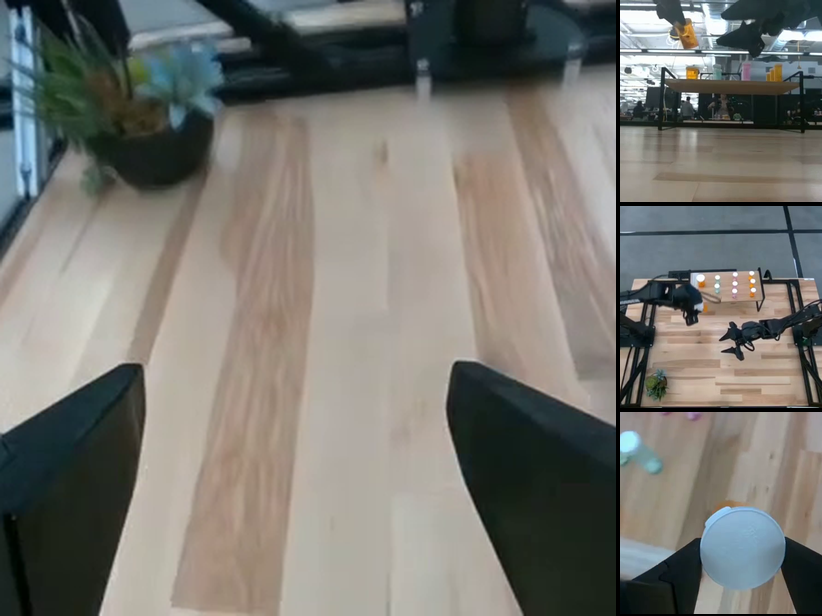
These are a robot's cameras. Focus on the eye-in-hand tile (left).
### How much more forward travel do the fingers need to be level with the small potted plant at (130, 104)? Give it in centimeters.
31.9 centimeters.

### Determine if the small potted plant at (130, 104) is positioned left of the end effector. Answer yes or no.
yes

